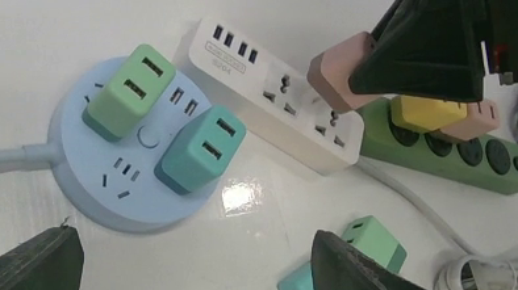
Suppose the yellow plug at (413,113) gets packed so it sits right over the long white power strip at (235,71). In the photo, does the yellow plug at (413,113) move left or right?
Answer:
left
Ignoring the half of the frame that the yellow plug at (413,113) is missing from, which half remains to look at, left or right?
Answer:
right
If you cropped rows off the top of the photo one at a time, which of the teal plug at (200,152) or the long white power strip would disappear first?
Answer:
the long white power strip
